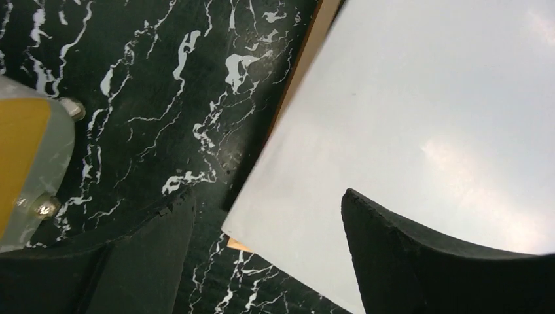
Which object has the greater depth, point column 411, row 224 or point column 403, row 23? point column 403, row 23
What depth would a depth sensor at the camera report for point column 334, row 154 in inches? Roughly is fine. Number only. 13
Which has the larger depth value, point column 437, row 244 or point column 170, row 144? point column 170, row 144
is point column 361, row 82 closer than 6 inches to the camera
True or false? False.
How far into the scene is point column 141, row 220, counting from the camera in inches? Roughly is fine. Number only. 4
